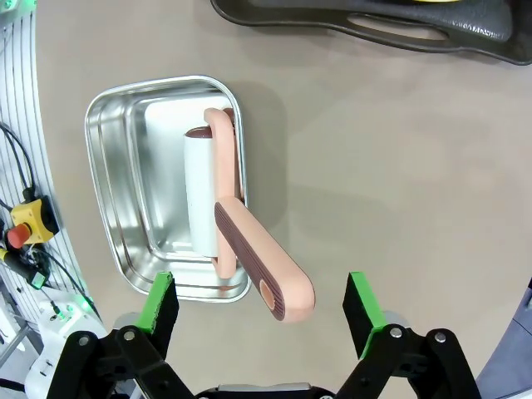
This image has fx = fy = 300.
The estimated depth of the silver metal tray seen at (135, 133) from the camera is 26 centimeters.
